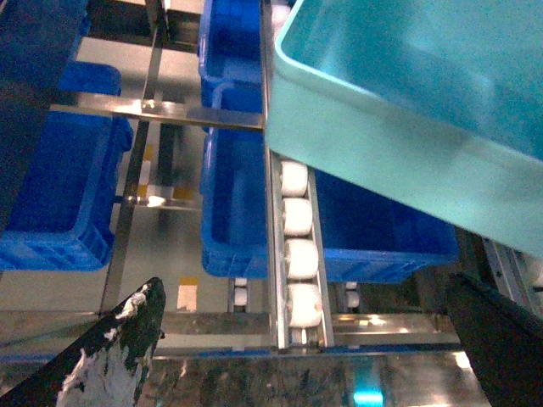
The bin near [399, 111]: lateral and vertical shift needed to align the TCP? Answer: 62 mm to the right; 19 mm up
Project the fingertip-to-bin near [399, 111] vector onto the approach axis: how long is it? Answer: around 122 mm
